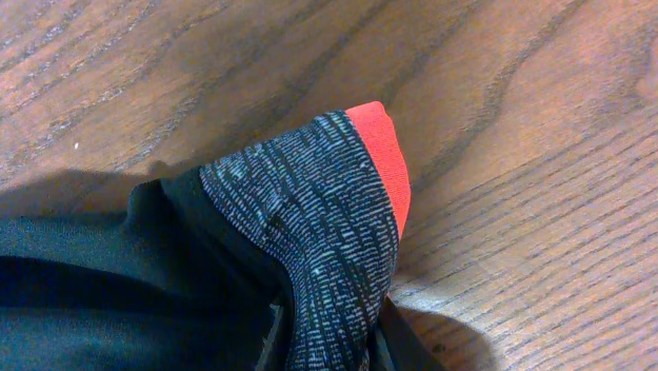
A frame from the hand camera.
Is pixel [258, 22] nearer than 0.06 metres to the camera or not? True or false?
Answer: False.
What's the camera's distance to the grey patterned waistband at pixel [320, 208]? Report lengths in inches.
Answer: Measured from the camera, the grey patterned waistband at pixel [320, 208] is 3.2 inches away.
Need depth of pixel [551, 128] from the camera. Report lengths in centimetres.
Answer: From the lens, pixel [551, 128] is about 9.4 centimetres away.
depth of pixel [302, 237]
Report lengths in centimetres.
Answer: From the lens, pixel [302, 237] is about 8.2 centimetres away.
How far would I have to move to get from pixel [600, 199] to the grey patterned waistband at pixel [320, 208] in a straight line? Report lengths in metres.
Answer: Straight-line distance, pixel [600, 199] to the grey patterned waistband at pixel [320, 208]: 0.080 metres.
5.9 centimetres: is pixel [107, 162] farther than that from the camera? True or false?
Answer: True.
